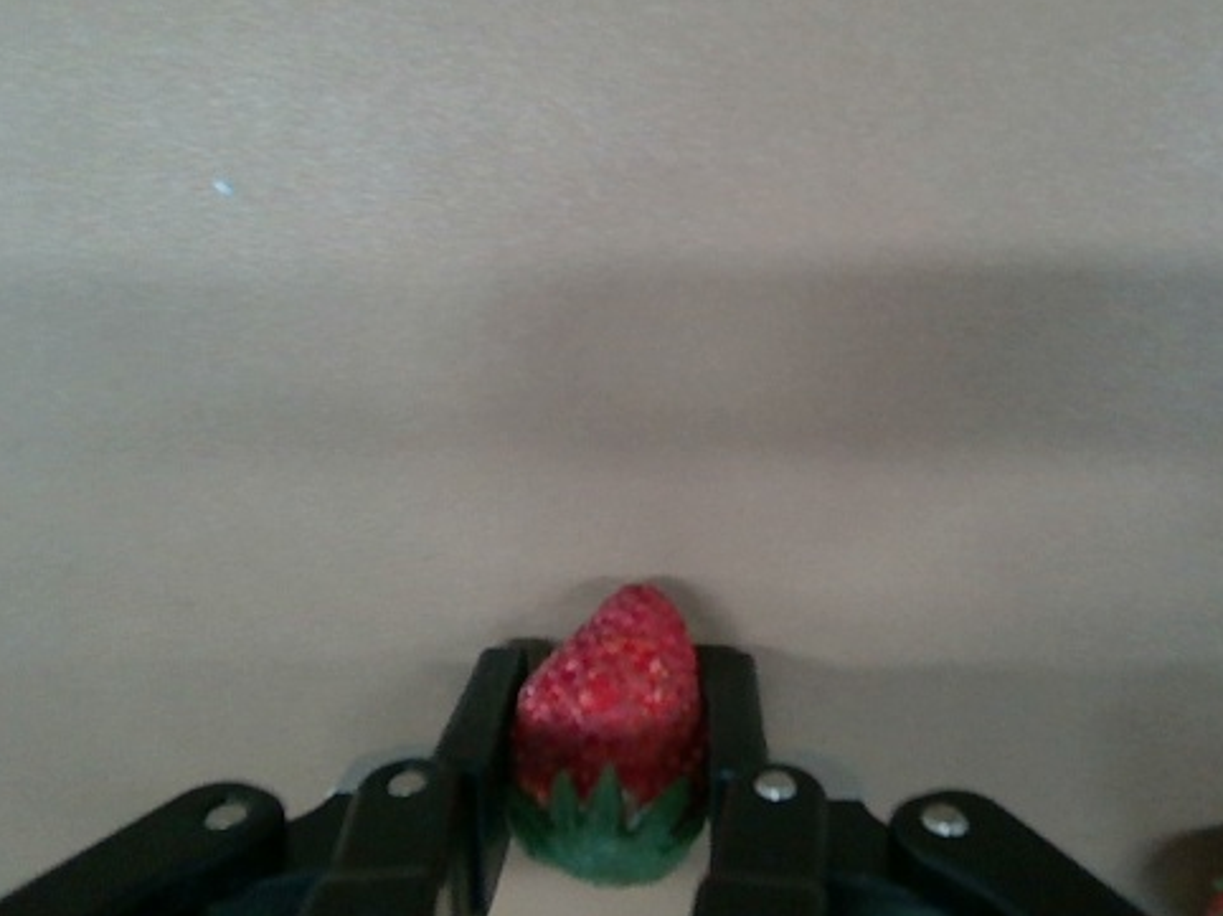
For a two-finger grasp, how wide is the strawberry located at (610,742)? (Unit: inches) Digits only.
1.1
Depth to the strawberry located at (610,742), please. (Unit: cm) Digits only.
13.3
